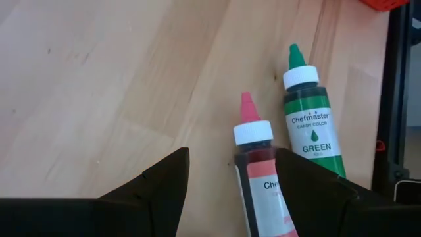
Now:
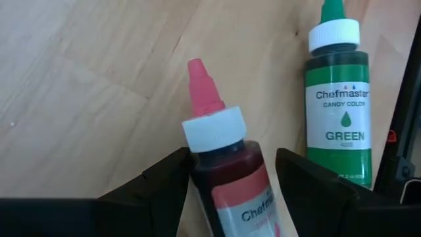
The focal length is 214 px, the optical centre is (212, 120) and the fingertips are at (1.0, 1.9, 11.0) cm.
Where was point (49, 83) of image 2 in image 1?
[115, 136]
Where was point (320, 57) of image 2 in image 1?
[292, 93]
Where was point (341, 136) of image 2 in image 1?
[313, 148]
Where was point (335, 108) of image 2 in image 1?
[305, 128]
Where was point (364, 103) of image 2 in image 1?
[325, 122]
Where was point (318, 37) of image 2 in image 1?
[288, 79]
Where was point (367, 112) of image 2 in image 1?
[330, 128]
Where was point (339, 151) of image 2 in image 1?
[313, 159]
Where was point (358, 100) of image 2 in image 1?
[321, 121]
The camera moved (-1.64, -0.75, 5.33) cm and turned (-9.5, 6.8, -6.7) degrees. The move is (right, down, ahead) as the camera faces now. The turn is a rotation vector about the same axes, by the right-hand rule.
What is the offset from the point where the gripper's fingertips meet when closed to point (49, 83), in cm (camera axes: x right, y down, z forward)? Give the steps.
Same point in image 1: (115, 136)
Lens distortion: small
With the camera's turn undone = (115, 136) rotated by (9.5, -6.8, 6.7) degrees = (83, 87)
Shift in x = 83 - 49 = 34 px
Pixels from centre = 83 - 212 = -129 px
Depth = (focal length · move right - pixels from centre · move ahead) / shift = (214 · (-1.64) - (-129) · 5.33) / 34 = (-350.96 - (-687.57)) / 34 = 336.61 / 34 = 9.9 cm
Right of the camera ≈ -7.7 cm
Down from the camera ≈ -1.8 cm
From the fingertips = (right, down, depth) - fingertips = (-7.7, -1.8, 9.9) - (1.0, 1.9, 11.0) = (-8.7, -3.7, -1.1) cm
Would closing now pinch that exact spot? no
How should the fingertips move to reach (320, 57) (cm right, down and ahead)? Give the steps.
Same point in image 1: (292, 93)
Lens distortion: small
With the camera's turn undone = (292, 93) rotated by (9.5, -6.8, 6.7) degrees = (271, 66)
Shift in x = 271 - 320 = -49 px
Pixels from centre = 271 - 212 = 59 px
Depth = (focal length · move right - pixels from centre · move ahead) / shift = (214 · (-1.64) - 59 · 5.33) / (-49) = (-350.96 - 314.47) / (-49) = -665.43 / (-49) = 13.6 cm
Right of the camera ≈ 7.0 cm
Down from the camera ≈ -4.1 cm
From the fingertips = (right, down, depth) - fingertips = (7.0, -4.1, 13.6) - (1.0, 1.9, 11.0) = (6.0, -6.0, 2.6) cm
Would closing now pinch that exact spot? no
